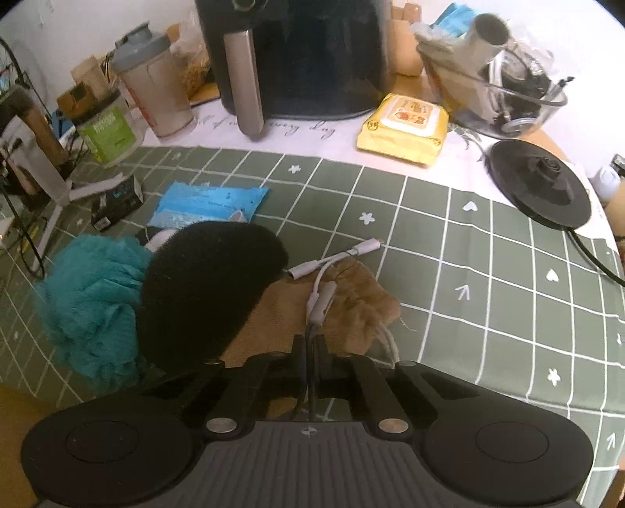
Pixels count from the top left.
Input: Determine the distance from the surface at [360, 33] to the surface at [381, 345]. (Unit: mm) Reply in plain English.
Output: About 333 mm.
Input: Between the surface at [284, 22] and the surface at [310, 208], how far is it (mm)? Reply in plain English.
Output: Estimated: 219 mm.
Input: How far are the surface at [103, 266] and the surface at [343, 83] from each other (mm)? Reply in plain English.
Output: Just about 326 mm.
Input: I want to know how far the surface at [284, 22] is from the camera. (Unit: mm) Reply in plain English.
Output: 236 mm.
